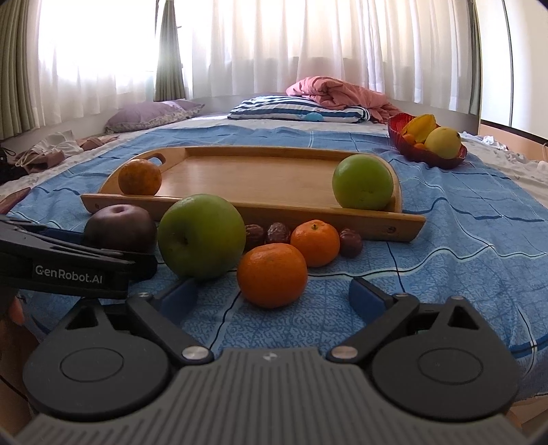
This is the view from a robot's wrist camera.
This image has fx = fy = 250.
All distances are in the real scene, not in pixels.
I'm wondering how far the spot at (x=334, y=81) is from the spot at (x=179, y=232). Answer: ~119.3 cm
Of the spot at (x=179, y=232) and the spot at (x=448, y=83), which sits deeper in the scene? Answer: the spot at (x=448, y=83)
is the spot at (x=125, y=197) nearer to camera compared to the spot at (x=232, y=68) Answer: yes
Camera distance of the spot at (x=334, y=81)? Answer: ~107.4 cm
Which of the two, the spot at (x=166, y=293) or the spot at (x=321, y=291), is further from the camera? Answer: the spot at (x=321, y=291)
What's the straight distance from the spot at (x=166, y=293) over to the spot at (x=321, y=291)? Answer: ~9.3 cm
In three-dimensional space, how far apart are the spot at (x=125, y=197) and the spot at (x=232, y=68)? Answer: ~173.8 cm
